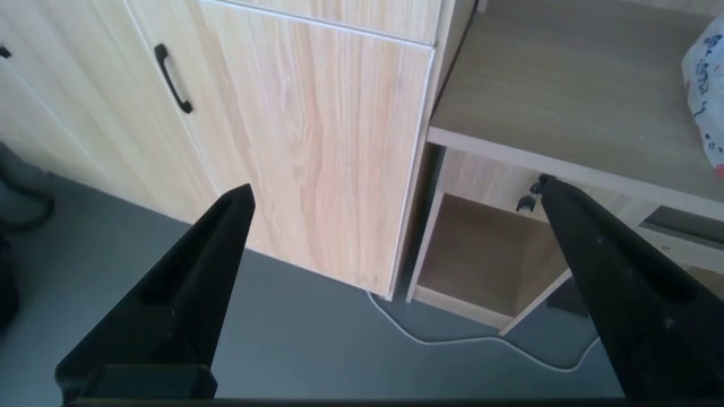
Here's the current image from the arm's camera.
I want the one farther from the camera, the cabinet at column 328, row 136 or the spot at pixel column 112, row 384. Reply in plain English. -> The cabinet at column 328, row 136 is more distant.
The spot at pixel column 611, row 276 further away than the spot at pixel column 338, row 100? -> nope
How much is the distance from the spot at pixel column 112, row 384 to the cabinet at column 328, row 136? Answer in cm. Reply in plain English. -> About 55.3 centimetres, straight-line.
Which of these is closer to the viewer: the spot at pixel column 419, row 339 or the spot at pixel column 670, row 98? Reply in plain English. -> It's the spot at pixel column 670, row 98.
